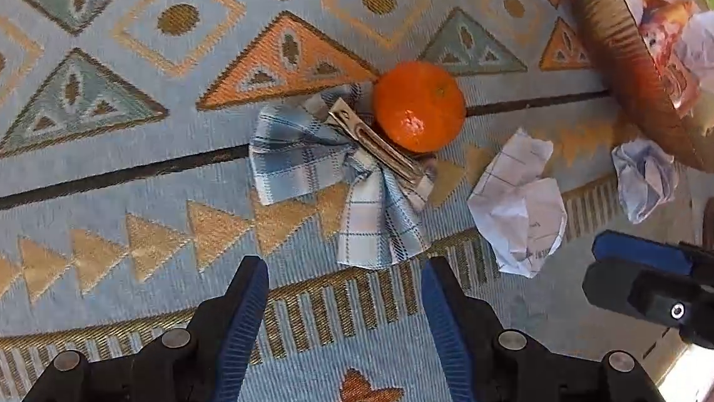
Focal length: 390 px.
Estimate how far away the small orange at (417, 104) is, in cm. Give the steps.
Real size ≈ 3.8 cm
Edges: (393, 68), (445, 145)
Size in the image = √((445 − 393)² + (145 − 68)²) = 93 px
Distance = focal length × real size / size in the image = 390 × 3.8 / 93 = 15.9 cm
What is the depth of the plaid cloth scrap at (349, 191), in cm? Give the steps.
Real size ≈ 7.5 cm
Edges: (324, 91), (369, 268)
Size in the image = √((369 − 324)² + (268 − 91)²) = 183 px
Distance = focal length × real size / size in the image = 390 × 7.5 / 183 = 16.0 cm
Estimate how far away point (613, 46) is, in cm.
17.7
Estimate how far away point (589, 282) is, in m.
0.116
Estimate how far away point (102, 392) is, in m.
0.061
